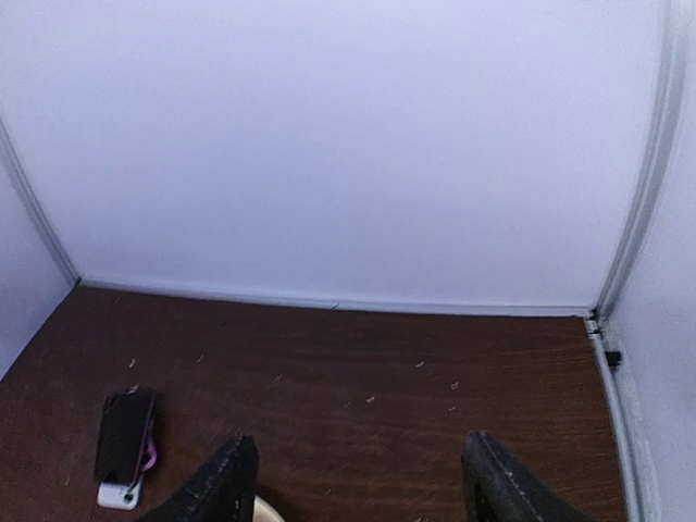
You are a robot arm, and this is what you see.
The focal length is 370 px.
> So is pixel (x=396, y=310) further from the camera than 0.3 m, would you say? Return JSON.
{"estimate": true}
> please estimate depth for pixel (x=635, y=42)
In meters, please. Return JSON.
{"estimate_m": 0.296}
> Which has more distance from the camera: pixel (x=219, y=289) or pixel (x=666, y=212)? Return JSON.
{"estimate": "pixel (x=219, y=289)"}
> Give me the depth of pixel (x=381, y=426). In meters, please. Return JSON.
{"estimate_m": 0.423}
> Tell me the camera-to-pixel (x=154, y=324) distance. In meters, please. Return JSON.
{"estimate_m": 0.600}
